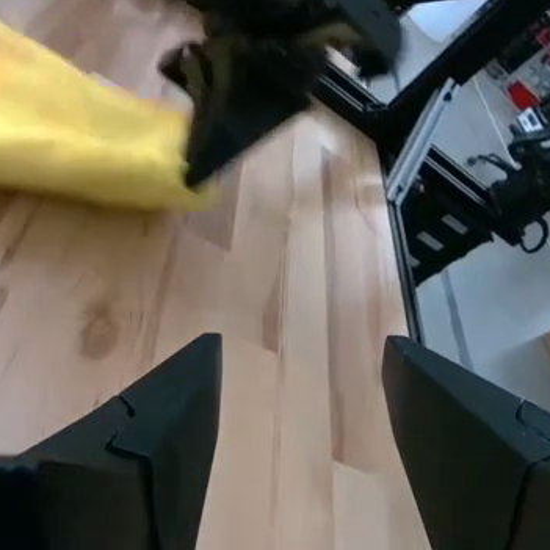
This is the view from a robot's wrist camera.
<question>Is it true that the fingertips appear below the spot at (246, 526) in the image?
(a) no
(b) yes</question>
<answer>(a)</answer>
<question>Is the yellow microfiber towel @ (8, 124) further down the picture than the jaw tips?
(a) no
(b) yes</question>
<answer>(a)</answer>
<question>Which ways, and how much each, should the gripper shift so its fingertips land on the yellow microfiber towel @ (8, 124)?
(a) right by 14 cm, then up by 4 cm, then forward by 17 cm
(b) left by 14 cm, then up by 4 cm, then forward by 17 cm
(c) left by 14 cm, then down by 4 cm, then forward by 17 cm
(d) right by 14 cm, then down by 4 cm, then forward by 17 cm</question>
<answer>(b)</answer>
